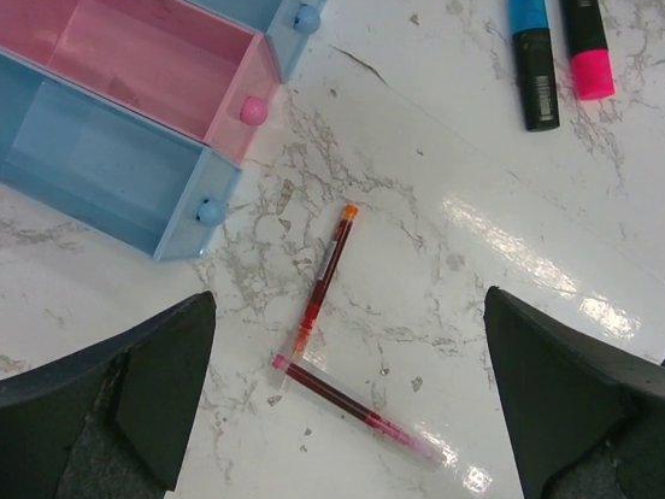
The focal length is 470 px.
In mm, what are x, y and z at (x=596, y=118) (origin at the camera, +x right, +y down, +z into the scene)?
(201, -99, 346)

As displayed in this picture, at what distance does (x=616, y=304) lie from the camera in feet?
1.116

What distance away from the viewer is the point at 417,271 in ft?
1.135

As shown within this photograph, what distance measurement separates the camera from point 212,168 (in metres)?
0.291

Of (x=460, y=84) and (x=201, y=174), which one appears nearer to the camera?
(x=201, y=174)

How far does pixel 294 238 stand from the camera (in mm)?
350

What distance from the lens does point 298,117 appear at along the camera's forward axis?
1.160 feet

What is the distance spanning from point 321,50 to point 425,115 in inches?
3.68

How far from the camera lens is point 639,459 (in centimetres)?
6.7

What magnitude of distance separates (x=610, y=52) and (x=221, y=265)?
337 millimetres

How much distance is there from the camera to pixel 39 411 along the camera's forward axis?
2.75 inches

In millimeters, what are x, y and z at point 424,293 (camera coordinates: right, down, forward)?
(68, 32, 345)

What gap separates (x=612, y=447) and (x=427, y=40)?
0.339 meters

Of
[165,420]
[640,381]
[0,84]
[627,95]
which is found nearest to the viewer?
[640,381]

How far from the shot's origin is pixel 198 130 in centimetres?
35.2

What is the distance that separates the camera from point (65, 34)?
358mm

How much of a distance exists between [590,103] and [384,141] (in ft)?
0.525

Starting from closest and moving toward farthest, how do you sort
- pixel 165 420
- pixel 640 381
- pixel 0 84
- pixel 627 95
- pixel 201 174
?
pixel 640 381 < pixel 165 420 < pixel 201 174 < pixel 0 84 < pixel 627 95

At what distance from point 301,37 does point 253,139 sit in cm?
8.0

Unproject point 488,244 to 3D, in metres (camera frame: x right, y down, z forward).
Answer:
(0.116, -0.004, 0.345)

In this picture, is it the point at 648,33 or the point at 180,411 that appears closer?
the point at 180,411

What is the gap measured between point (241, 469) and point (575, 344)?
0.308 meters
